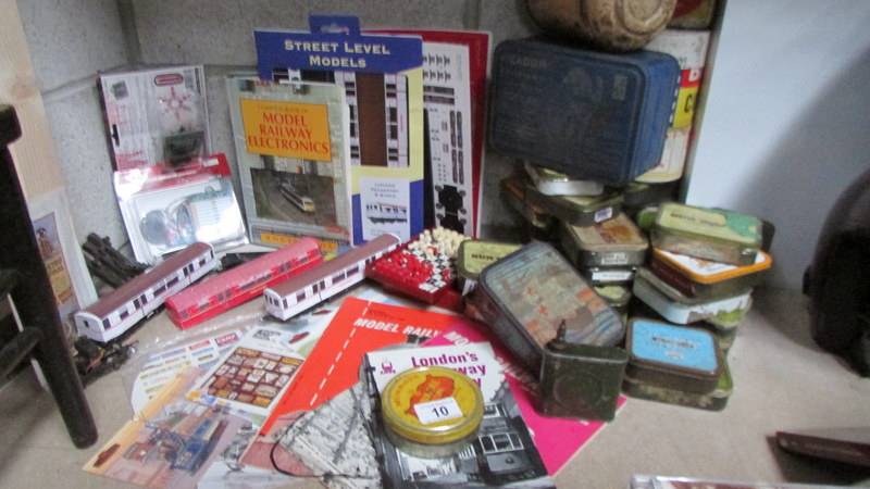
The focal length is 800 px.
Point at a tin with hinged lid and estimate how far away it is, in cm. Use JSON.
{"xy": [542, 304], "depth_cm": 83.2}
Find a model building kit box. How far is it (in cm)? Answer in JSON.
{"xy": [370, 112], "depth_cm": 97.8}
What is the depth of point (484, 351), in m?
0.848
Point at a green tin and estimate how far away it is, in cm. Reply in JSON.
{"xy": [708, 233], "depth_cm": 84.0}
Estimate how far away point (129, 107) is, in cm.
97.5
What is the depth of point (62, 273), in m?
0.856
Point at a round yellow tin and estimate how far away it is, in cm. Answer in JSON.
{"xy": [432, 410], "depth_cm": 73.6}
